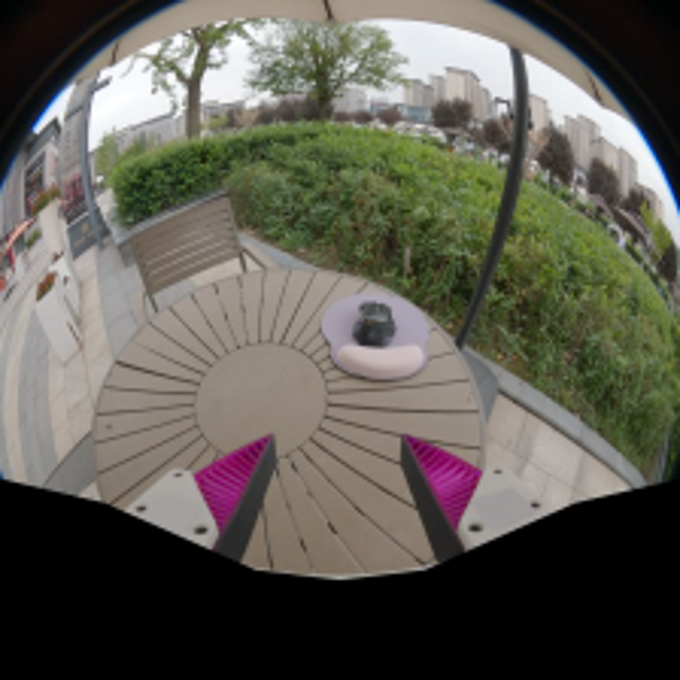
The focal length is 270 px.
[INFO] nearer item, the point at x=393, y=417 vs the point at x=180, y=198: the point at x=393, y=417
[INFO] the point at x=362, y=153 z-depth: 2.233 m
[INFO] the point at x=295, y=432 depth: 0.403 m
